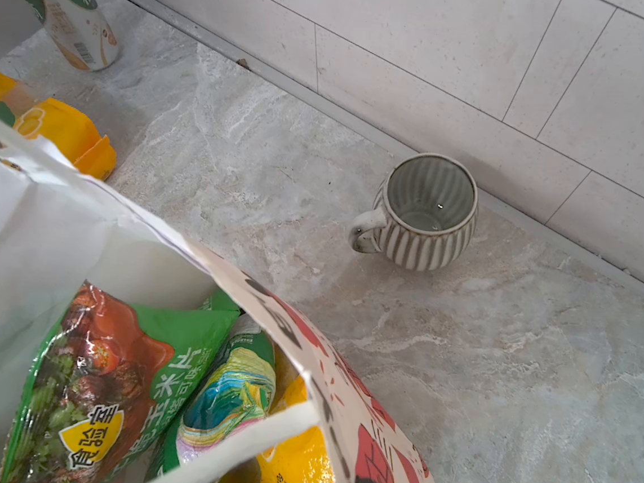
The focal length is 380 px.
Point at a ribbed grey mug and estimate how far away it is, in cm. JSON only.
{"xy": [425, 243], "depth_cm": 34.1}
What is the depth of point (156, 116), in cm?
47.1
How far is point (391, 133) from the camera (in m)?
0.491
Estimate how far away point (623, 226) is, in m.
0.393
